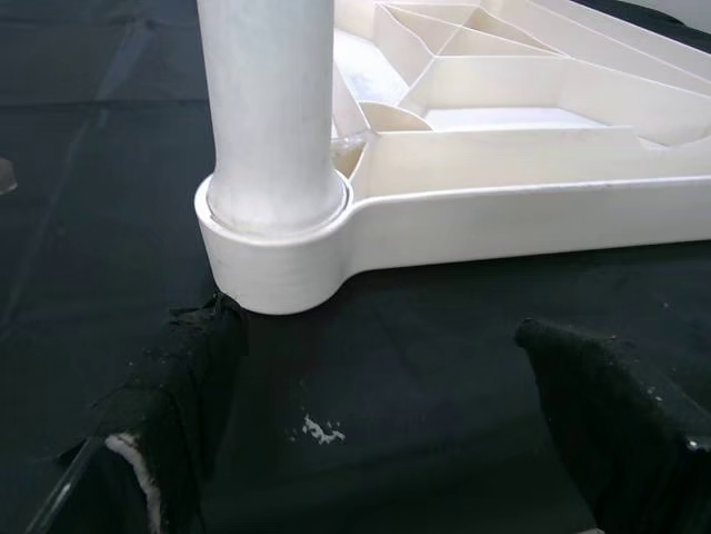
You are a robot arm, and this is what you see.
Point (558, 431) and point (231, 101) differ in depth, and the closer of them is point (558, 431).
